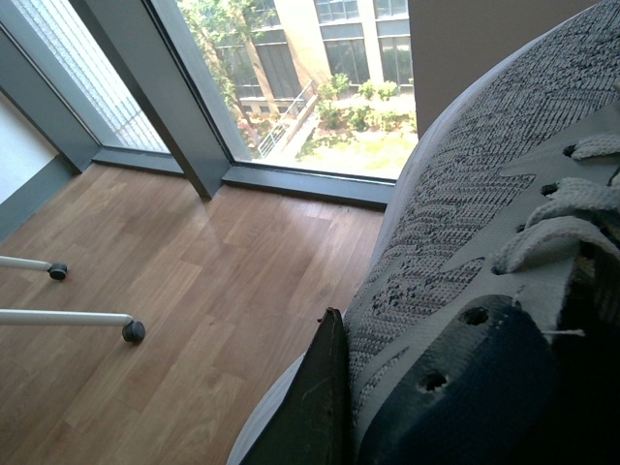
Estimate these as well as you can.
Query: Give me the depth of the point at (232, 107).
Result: Approximately 50.0 in.
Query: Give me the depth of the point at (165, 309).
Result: Approximately 43.5 in.
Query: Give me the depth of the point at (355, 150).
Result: Approximately 46.4 in.
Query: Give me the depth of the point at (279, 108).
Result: Approximately 46.6 in.
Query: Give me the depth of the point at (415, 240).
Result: Approximately 3.8 in.
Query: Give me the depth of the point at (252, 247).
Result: Approximately 46.6 in.
